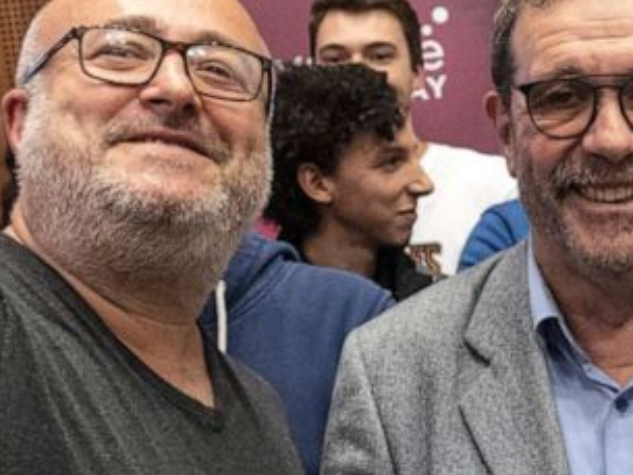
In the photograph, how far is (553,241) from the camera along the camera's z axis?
2.12 m

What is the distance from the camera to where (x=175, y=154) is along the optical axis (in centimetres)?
188

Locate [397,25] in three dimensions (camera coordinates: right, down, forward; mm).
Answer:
(218, -573, 4366)

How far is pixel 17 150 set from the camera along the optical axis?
1.98m

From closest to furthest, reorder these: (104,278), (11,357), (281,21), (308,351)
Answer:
(11,357)
(104,278)
(308,351)
(281,21)

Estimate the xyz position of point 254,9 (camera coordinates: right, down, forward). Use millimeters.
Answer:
(-214, -787, 5595)

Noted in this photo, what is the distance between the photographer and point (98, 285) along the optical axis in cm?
184

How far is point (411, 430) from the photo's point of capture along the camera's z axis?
2.10 meters

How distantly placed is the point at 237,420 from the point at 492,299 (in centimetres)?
48

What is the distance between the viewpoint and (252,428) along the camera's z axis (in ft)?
6.21

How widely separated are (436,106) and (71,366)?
418cm

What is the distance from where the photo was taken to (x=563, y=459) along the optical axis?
80.2 inches

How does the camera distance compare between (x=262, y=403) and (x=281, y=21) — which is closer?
(x=262, y=403)

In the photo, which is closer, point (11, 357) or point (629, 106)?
point (11, 357)

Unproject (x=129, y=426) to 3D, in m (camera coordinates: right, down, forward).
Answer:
(-0.18, 0.18, 1.64)

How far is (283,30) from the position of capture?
5625mm

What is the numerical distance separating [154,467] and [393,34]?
285cm

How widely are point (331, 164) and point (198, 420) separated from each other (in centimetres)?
162

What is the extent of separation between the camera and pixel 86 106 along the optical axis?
6.24 ft

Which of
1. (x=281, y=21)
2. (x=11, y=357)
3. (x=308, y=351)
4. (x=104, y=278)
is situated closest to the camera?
(x=11, y=357)

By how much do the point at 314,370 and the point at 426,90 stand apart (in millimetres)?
3308

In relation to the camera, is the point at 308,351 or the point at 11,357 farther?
the point at 308,351

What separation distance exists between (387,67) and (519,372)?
2.33 meters
